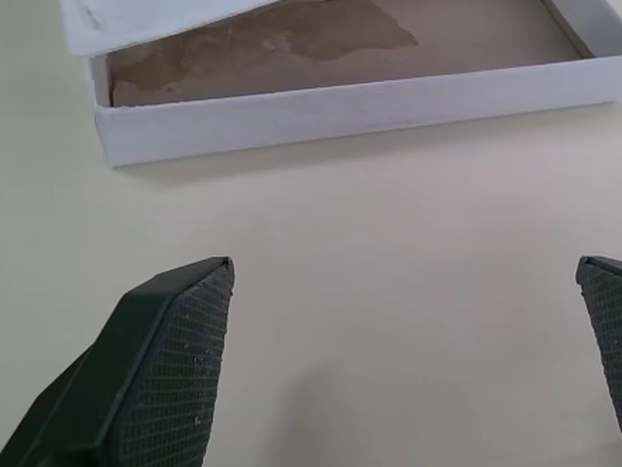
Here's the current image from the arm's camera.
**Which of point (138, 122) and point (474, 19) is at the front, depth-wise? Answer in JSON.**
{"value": "point (138, 122)"}

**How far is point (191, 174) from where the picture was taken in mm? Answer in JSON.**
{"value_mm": 165}

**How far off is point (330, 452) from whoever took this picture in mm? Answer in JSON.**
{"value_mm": 112}

